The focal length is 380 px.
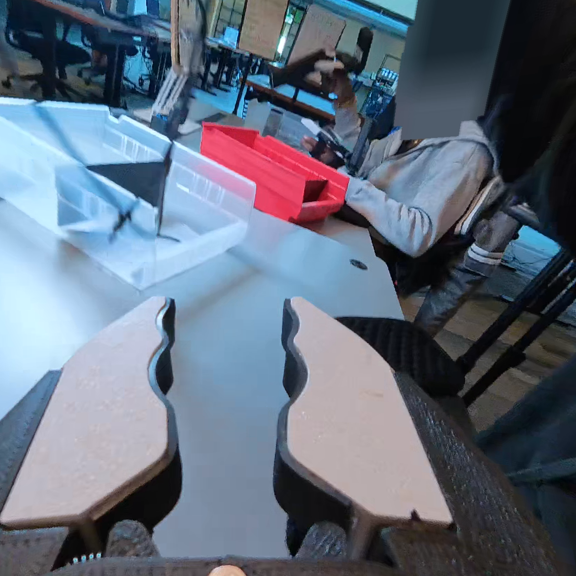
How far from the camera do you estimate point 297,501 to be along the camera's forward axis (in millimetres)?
70

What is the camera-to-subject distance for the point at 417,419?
0.083 metres

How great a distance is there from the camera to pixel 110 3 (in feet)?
14.659

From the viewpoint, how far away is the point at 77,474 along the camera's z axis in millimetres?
60

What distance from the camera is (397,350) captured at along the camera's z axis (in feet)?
1.565

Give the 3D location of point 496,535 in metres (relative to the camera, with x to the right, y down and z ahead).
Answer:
(0.032, 0.039, 0.062)

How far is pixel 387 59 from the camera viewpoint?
545.7 cm

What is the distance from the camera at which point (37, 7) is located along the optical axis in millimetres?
2786

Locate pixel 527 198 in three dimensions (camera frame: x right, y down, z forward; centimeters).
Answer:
(23.9, -8.6, 45.2)

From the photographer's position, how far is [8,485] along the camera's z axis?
5.6 cm

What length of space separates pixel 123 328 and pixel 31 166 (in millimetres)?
407

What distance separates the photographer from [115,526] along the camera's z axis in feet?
0.187

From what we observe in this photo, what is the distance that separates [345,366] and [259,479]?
22.0 centimetres

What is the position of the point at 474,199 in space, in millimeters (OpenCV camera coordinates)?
(444, -204, 1061)
